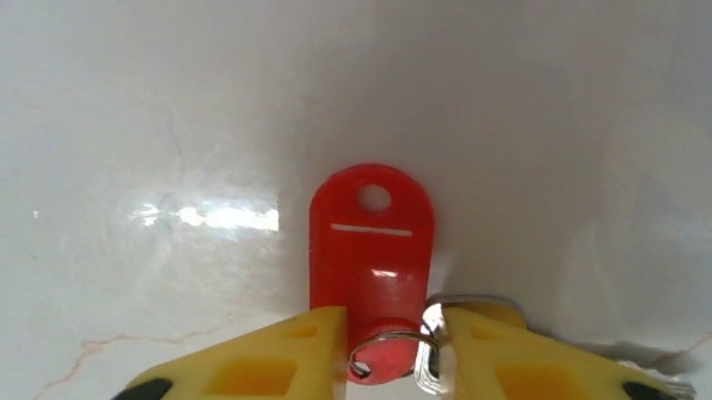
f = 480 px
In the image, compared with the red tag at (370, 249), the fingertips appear lower.
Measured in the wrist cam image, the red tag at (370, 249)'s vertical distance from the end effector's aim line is 0.019 m up.
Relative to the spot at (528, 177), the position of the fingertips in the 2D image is lower.
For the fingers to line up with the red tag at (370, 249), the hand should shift 0.004 m left.
